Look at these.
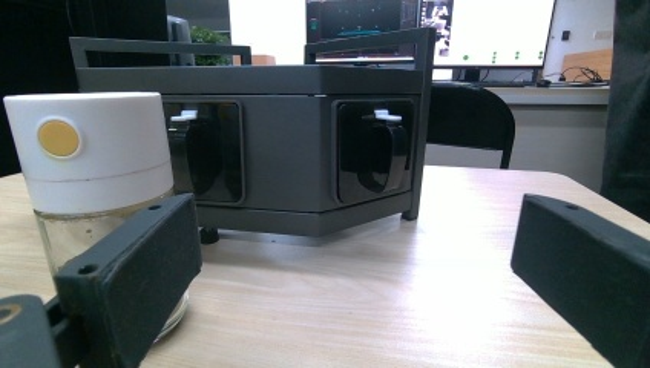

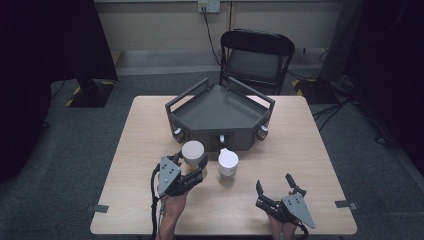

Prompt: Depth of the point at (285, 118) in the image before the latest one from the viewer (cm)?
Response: ~23.0 cm.

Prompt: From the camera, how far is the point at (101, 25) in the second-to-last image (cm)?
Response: ~141.7 cm.

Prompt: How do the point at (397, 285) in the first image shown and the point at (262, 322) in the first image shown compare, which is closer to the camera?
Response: The point at (262, 322) in the first image shown.

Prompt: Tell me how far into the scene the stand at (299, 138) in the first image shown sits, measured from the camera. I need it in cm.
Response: ~23.2 cm.

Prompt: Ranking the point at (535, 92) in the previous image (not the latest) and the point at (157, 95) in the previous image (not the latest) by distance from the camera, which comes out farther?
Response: The point at (535, 92) in the previous image (not the latest).

